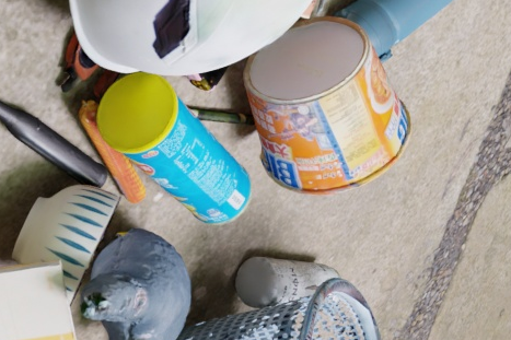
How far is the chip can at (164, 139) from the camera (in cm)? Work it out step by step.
Edge pixels: (109, 86), (239, 215)
Real size parallel to the image plane ≈ 16.4 cm
Size in the image = √((239 - 109)² + (215 - 86)²) = 183 px
Focal length ≈ 1000 px
Distance from the camera = focal length × real size / size in the image = 1000 × 16.4 / 183 = 89.6 cm
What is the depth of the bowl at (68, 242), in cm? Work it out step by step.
Edge pixels: (117, 196), (67, 298)
Real size parallel to the image plane ≈ 9.9 cm
Size in the image = √((117 - 67)² + (298 - 196)²) = 114 px
Distance from the camera = focal length × real size / size in the image = 1000 × 9.9 / 114 = 86.8 cm
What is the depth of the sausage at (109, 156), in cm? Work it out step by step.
Edge pixels: (82, 102), (141, 201)
Real size parallel to the image plane ≈ 10.4 cm
Size in the image = √((141 - 82)² + (201 - 102)²) = 115 px
Distance from the camera = focal length × real size / size in the image = 1000 × 10.4 / 115 = 90.4 cm
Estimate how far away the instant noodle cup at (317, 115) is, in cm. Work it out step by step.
Edge pixels: (287, 30), (365, 182)
Real size parallel to the image plane ≈ 16.3 cm
Size in the image = √((365 - 287)² + (182 - 30)²) = 171 px
Distance from the camera = focal length × real size / size in the image = 1000 × 16.3 / 171 = 95.3 cm
